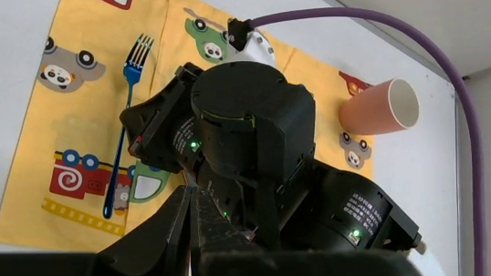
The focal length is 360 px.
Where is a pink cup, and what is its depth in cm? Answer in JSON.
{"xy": [385, 107], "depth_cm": 53.8}
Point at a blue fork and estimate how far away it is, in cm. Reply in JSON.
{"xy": [140, 52], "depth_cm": 44.1}
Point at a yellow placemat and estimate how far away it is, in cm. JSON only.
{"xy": [111, 3], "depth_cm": 44.4}
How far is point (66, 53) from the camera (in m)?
0.41
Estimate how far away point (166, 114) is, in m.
0.30
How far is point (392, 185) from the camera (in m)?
0.67
